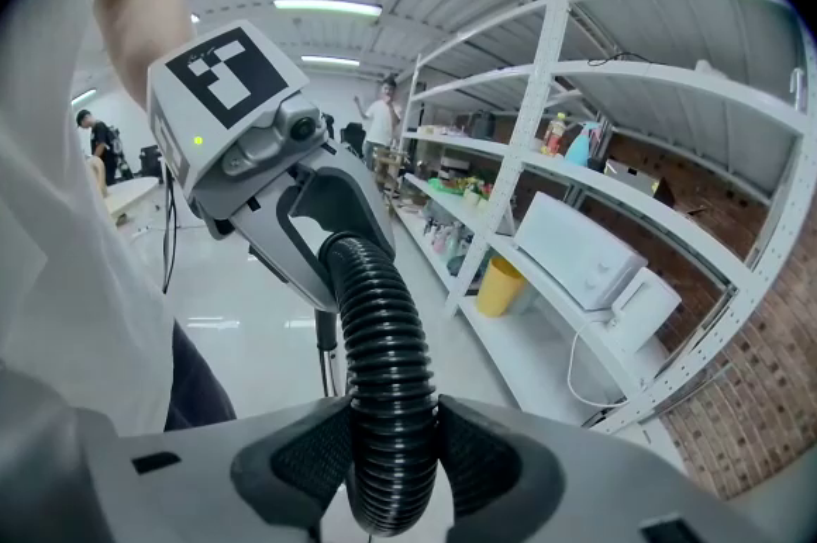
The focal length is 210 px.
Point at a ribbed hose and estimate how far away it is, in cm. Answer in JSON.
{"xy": [389, 410], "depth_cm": 9.4}
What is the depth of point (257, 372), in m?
0.869
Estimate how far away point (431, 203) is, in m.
2.146
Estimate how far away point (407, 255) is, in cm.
190.9
